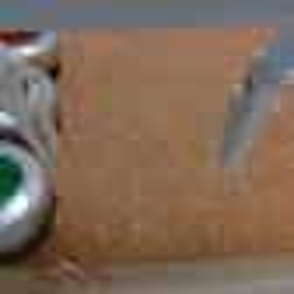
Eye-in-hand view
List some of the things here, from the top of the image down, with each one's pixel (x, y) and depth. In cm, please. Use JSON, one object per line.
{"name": "silver round button", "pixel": [43, 50], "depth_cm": 30.3}
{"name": "silver round button", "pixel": [8, 131], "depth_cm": 24.5}
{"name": "silver round button", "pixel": [26, 197], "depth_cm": 21.4}

